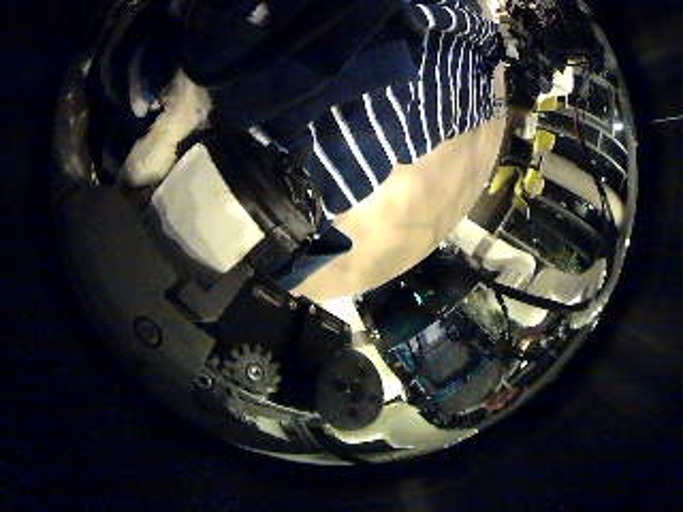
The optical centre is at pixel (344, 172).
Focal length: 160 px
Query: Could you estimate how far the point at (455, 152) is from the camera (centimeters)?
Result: The camera is 26.3cm from the point at (455, 152).
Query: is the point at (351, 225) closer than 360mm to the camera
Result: yes
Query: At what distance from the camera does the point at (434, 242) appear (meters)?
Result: I'd say 0.346m.
